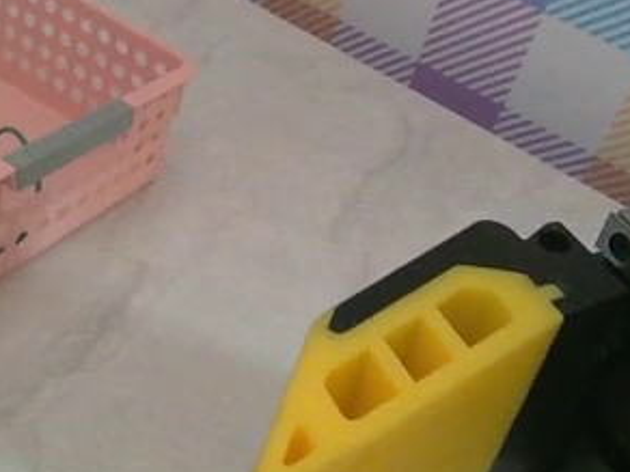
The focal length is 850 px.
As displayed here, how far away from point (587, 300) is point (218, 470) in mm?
263

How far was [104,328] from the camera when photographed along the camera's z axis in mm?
420

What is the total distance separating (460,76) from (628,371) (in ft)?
2.00

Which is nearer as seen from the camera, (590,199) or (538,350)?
(538,350)

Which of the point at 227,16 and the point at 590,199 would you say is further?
the point at 227,16

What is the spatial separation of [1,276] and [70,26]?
0.17 metres

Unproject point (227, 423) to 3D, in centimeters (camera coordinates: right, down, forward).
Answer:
(-4.1, 8.8, 39.4)

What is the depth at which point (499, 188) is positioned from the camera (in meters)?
0.60

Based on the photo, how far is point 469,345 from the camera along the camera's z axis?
141 millimetres

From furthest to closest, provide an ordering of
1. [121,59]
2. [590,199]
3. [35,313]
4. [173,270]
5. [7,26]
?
[590,199] → [7,26] → [121,59] → [173,270] → [35,313]

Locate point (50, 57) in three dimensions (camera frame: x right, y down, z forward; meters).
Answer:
(-0.166, -0.112, 0.528)

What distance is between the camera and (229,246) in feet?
1.61

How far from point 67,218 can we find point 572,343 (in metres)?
0.35

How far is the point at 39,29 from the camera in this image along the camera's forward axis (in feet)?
1.72

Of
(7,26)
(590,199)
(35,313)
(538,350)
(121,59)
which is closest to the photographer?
(538,350)

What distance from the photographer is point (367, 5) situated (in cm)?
76.7

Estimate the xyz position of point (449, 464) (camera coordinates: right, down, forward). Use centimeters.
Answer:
(2.4, 4.2, 15.4)

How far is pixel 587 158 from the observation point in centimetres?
70.7

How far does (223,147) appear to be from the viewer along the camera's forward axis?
22.20 inches

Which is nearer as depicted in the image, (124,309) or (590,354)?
(590,354)

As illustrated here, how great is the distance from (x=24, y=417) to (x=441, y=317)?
0.916ft

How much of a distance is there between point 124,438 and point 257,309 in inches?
4.34

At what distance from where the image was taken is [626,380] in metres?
0.16
